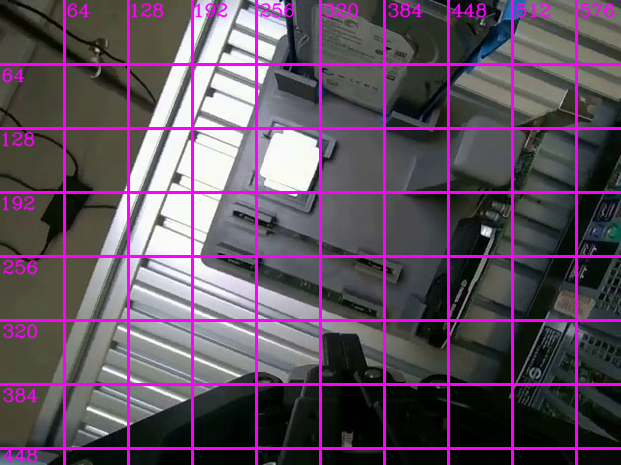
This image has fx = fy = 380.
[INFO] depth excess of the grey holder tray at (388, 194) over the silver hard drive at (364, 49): 9.4 cm.
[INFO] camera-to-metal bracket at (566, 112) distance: 20.0 cm.
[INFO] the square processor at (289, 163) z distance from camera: 30.7 cm.
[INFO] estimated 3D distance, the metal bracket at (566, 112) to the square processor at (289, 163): 18.6 cm.
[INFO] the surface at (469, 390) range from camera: 9.9 cm.
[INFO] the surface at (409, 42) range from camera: 20.0 cm.
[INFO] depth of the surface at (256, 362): 33.7 cm.
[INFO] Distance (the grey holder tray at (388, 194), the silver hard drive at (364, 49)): 12.5 cm.
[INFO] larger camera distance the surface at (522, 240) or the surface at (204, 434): The surface at (522, 240).
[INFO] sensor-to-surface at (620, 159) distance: 30.4 cm.
